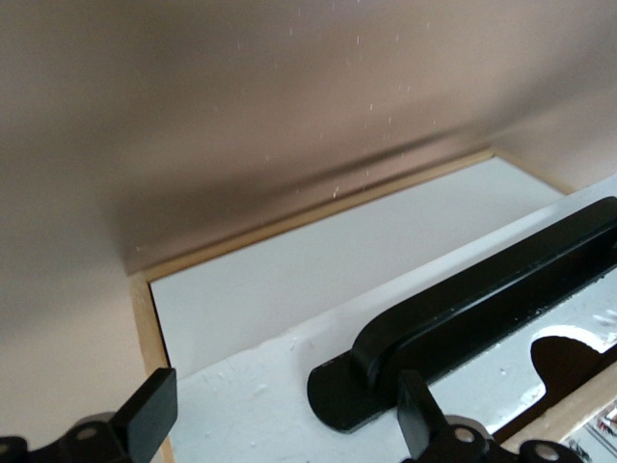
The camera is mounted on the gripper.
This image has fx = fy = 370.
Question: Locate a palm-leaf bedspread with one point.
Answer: not in this picture

